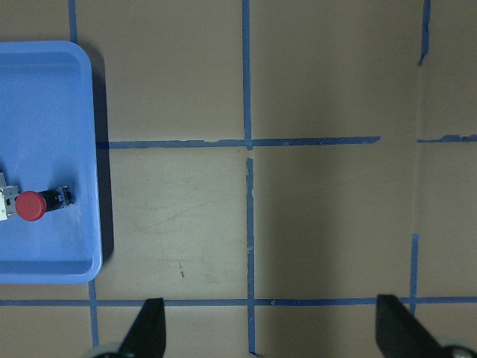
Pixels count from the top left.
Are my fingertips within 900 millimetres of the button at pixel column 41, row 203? Yes
